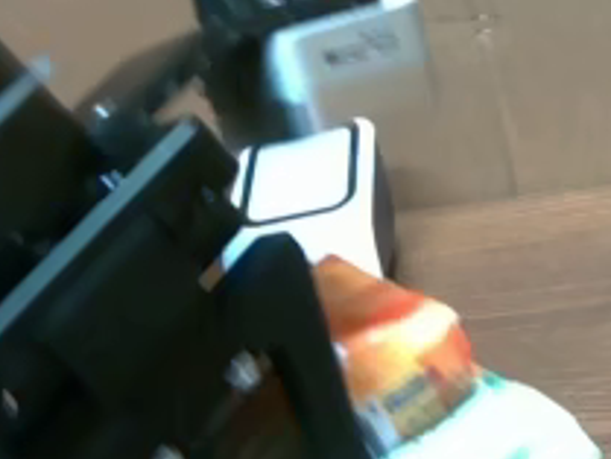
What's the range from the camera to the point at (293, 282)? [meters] 0.176
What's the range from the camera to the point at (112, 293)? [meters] 0.154
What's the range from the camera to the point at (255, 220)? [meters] 0.552
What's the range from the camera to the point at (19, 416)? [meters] 0.148
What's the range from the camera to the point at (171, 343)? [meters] 0.163
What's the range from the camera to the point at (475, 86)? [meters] 0.618
